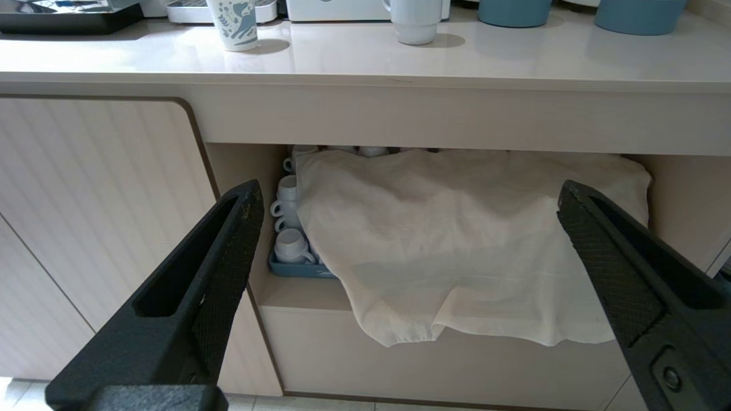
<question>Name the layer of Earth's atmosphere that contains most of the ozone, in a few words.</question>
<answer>The stratosphere</answer>
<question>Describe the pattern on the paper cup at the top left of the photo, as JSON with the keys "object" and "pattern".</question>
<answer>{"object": "paper cup", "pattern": "blue-grey printed design on white"}</answer>
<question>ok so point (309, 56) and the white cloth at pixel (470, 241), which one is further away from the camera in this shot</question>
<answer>The white cloth at pixel (470, 241)</answer>
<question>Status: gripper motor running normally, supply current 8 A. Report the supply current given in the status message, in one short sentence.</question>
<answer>The supply current is 8 A.</answer>
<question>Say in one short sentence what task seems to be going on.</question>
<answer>The gripper seems to be reaching toward a shelf of cups, perhaps to place or remove the cover draped over them.</answer>
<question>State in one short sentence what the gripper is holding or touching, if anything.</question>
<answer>The gripper isn't visibly holding or touching anything.</answer>
